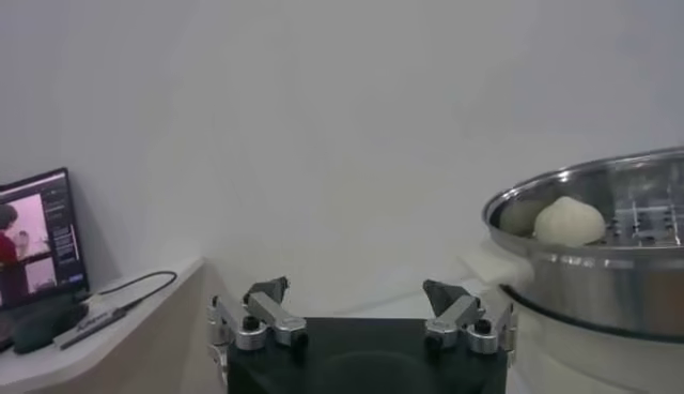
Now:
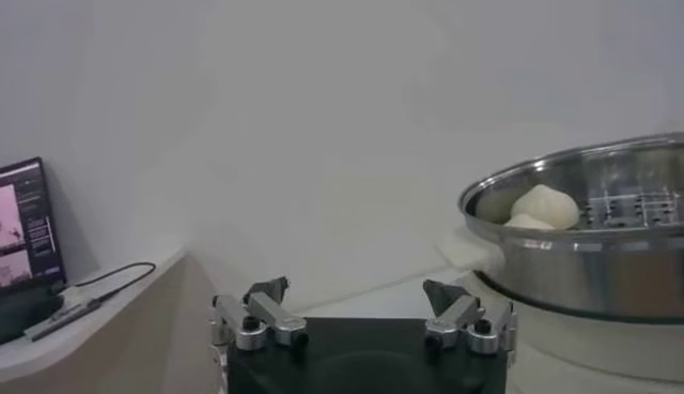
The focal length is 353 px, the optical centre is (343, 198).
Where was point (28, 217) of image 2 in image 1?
[53, 226]
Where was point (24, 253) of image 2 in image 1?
[49, 260]
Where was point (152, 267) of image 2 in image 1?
[173, 276]
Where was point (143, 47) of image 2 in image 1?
[166, 60]
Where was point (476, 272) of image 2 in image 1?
[502, 286]
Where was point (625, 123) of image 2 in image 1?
[649, 132]
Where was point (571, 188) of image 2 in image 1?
[596, 200]
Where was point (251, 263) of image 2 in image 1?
[269, 273]
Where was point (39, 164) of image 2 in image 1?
[64, 174]
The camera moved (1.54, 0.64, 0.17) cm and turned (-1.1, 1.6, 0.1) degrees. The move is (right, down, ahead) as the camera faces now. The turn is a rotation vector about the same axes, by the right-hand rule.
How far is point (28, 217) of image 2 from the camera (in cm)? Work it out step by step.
Match in image 1: (53, 226)
Lens distortion: small
With the camera's turn undone = (53, 226) rotated by (1.1, -1.6, -0.1) degrees = (37, 220)
Shift in x = 37 - 28 = 9 px, too small to triangulate
Depth ~ 66.7 cm
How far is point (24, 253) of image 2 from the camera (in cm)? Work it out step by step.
Match in image 1: (49, 260)
Lens distortion: small
With the camera's turn undone = (49, 260) rotated by (1.1, -1.6, -0.1) degrees = (33, 255)
Shift in x = 33 - 24 = 9 px, too small to triangulate
Depth ~ 66.0 cm
